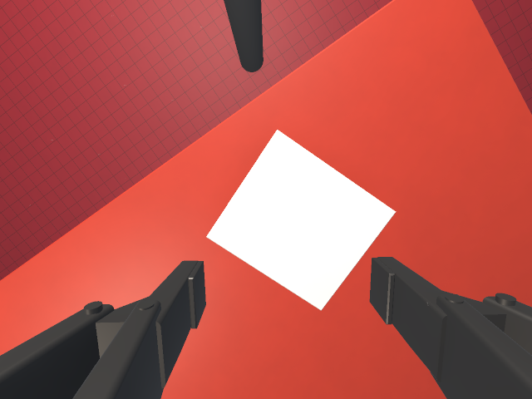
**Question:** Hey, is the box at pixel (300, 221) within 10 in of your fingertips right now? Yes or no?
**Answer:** Yes

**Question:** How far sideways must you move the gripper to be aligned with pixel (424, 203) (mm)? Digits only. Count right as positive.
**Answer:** 198

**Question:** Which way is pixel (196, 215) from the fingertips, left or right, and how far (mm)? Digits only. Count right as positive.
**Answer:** -99

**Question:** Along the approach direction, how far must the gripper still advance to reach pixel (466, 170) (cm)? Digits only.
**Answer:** 22.6

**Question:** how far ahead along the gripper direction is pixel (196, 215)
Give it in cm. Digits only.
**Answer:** 23.0

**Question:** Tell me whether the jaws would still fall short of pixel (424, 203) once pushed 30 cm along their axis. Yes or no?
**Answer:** No

